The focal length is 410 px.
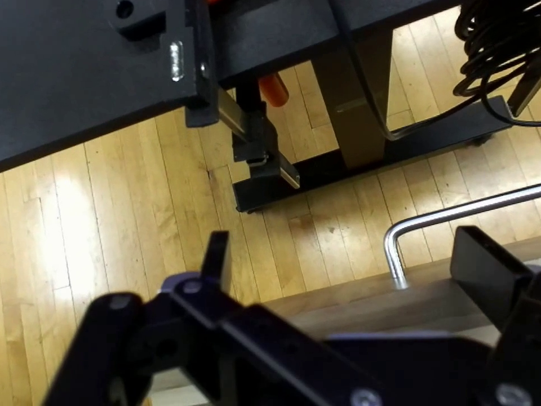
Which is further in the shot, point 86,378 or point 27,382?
point 27,382

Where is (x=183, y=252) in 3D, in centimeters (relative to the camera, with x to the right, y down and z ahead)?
(-22.5, 13.0, 106.8)

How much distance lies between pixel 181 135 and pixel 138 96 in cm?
89.8

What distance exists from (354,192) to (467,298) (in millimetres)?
833

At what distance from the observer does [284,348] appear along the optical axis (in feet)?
0.272

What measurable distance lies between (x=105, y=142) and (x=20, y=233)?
373mm

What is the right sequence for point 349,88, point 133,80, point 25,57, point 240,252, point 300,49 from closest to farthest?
point 300,49
point 133,80
point 25,57
point 349,88
point 240,252

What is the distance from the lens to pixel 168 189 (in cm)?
110.0

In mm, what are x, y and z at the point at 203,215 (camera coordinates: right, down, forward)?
(-174, 33, 1067)

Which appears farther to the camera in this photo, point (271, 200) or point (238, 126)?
point (271, 200)

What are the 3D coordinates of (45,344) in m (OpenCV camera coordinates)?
(-0.622, 0.393, 1.135)

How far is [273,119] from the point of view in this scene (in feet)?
3.457

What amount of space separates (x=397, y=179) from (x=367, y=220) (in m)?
0.117

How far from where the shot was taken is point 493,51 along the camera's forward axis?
315mm

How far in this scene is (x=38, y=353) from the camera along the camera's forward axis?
113.7 cm

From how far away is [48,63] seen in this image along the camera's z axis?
25.6cm

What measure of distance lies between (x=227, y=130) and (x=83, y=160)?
442mm

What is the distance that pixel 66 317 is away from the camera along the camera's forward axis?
1.130 meters

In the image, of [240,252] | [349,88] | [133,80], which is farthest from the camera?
[240,252]

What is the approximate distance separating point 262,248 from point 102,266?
0.457 meters

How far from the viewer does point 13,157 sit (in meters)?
0.255

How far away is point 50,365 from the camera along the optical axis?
3.684ft

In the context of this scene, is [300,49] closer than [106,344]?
No
